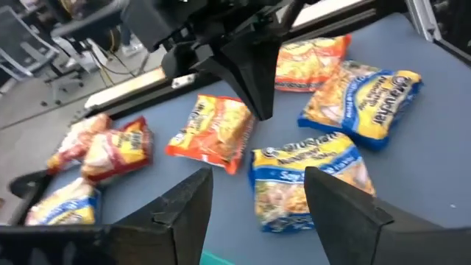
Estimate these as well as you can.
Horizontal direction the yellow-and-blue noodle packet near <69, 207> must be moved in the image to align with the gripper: right.
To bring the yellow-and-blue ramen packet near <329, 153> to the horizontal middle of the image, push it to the left.
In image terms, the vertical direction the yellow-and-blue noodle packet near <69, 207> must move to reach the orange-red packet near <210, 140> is up.
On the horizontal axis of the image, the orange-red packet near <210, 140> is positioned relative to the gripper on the left.
